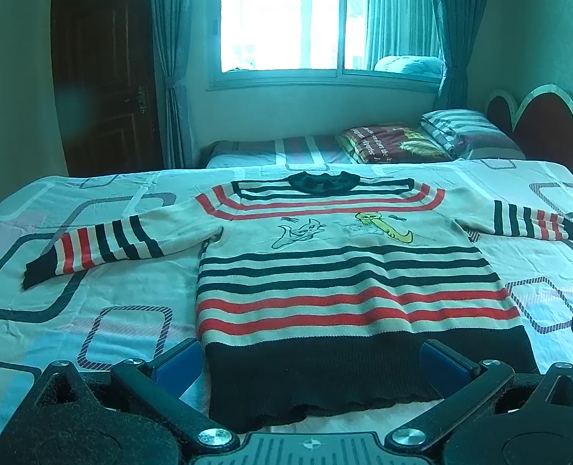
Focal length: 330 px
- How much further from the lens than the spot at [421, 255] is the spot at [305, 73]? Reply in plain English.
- That's about 1545 millimetres.
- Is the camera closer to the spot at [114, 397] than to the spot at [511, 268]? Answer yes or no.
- yes
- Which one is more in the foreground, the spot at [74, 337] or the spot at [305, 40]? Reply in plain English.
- The spot at [74, 337], by the look of it.
